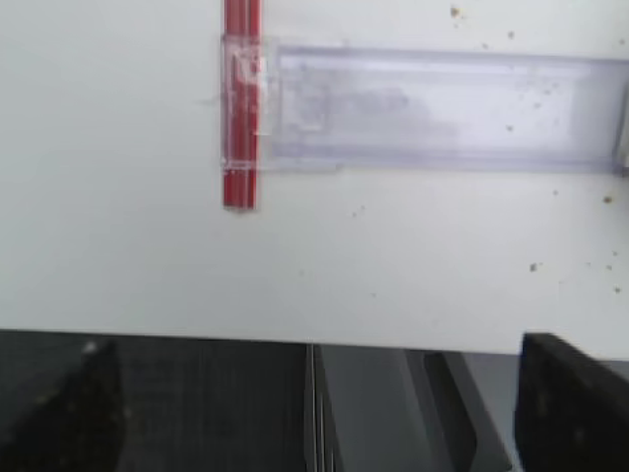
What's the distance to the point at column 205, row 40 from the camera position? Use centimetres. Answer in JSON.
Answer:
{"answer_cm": 19.4}
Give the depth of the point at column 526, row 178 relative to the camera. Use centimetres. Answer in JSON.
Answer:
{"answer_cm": 20.9}
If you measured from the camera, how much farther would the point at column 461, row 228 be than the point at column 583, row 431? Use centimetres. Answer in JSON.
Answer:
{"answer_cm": 11.9}
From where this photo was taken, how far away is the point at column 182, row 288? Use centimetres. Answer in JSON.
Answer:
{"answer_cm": 22.0}
